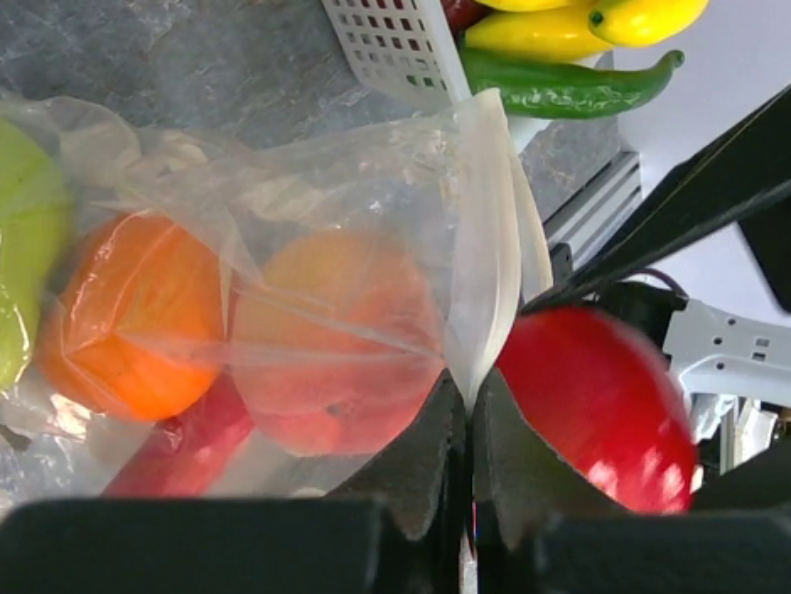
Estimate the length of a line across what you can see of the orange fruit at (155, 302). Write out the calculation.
Physical size: about 6.7 cm
Endpoints: (100, 412), (190, 235)
Size in pixels = sqrt((190 - 100)^2 + (412 - 235)^2) = 199 px
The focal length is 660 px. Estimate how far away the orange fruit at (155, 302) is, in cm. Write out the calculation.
Distance from the camera = focal length * physical size / size in pixels = 660 * 6.7 / 199 = 22.2 cm
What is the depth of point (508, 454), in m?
0.10
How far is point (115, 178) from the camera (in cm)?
24.6
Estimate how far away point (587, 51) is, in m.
0.36
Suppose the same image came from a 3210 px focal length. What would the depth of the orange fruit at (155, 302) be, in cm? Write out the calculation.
Distance from the camera = focal length * physical size / size in pixels = 3210 * 6.7 / 199 = 108.1 cm
